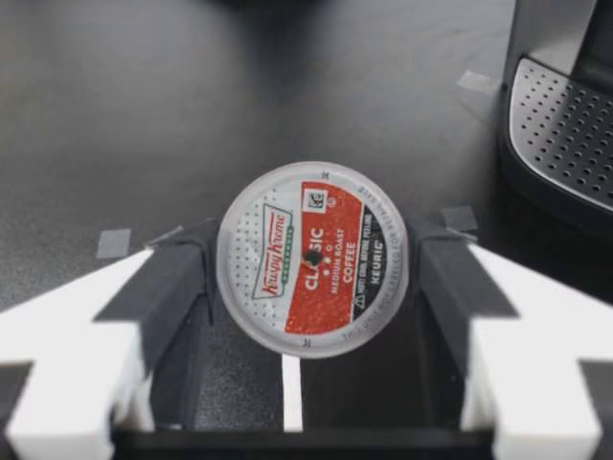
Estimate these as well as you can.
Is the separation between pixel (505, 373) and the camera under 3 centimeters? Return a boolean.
False

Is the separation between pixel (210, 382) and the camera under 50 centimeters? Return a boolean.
True

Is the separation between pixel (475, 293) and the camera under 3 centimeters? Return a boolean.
False

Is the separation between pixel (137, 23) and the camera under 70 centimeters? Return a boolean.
True

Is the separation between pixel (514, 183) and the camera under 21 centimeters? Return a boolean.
False

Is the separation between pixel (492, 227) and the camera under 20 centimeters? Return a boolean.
False

